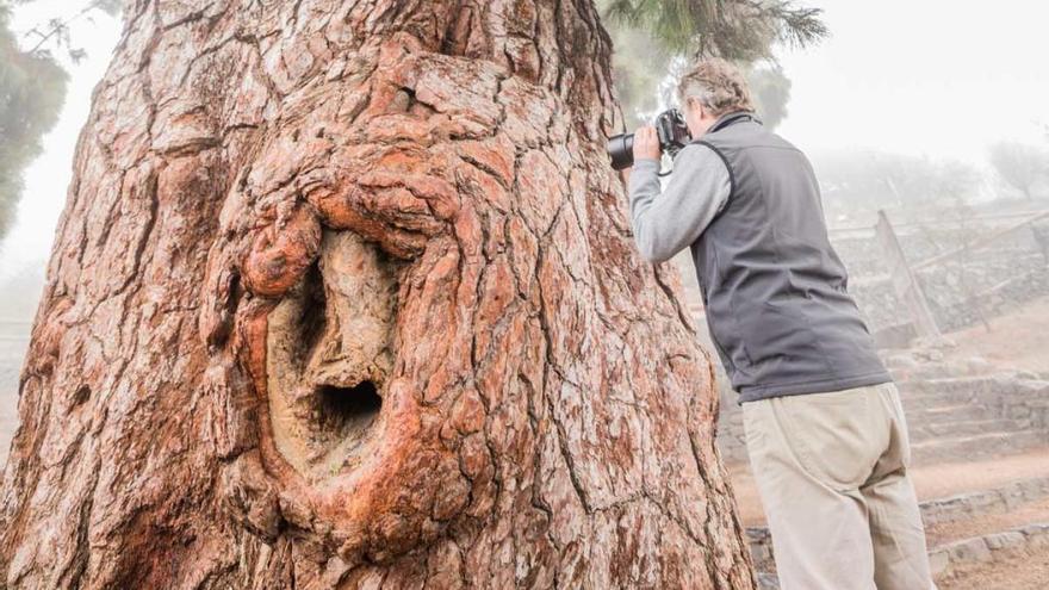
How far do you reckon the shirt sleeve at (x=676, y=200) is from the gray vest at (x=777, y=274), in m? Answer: About 0.294 meters.
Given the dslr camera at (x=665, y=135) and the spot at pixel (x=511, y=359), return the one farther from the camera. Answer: The dslr camera at (x=665, y=135).
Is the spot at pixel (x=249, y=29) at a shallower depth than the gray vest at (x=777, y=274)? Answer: Nope.
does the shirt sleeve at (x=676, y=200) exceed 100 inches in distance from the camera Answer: Nope.
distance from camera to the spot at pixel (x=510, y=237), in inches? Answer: About 56.5 inches.
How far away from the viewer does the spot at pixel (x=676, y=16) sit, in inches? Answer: About 98.2 inches.
